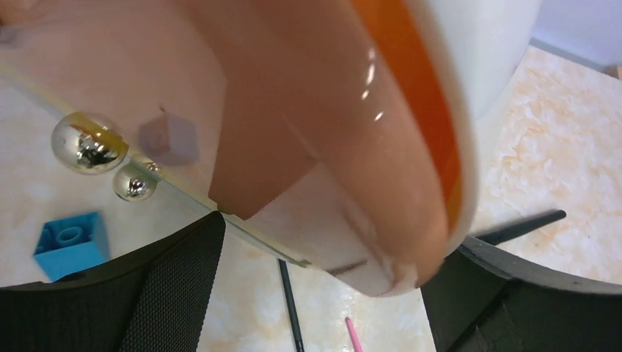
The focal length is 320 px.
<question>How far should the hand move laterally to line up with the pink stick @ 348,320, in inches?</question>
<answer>Roughly 1.1 inches to the right.</answer>
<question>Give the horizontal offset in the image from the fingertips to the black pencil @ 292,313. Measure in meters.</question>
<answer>About 0.019 meters to the left.</answer>
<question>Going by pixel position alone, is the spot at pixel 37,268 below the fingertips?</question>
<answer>Yes.</answer>
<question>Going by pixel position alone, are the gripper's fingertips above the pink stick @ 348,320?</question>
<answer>Yes.</answer>
